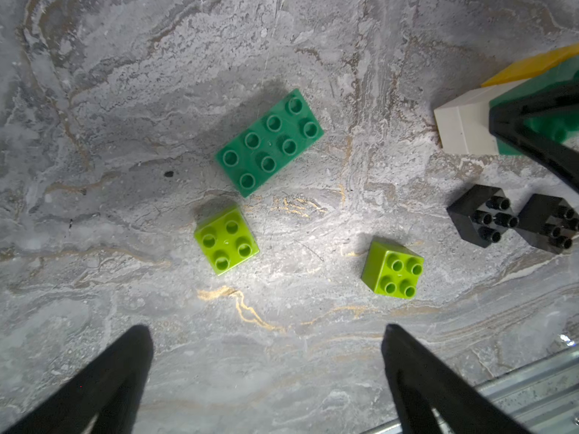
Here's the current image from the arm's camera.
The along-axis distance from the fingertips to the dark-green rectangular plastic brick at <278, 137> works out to 8.6 centimetres.
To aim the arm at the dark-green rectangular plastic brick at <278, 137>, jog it 0.6 centimetres right and 5.3 centimetres up.
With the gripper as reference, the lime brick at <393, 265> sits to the right.
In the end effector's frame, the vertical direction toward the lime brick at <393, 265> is down.
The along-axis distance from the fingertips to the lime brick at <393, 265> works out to 7.6 centimetres.
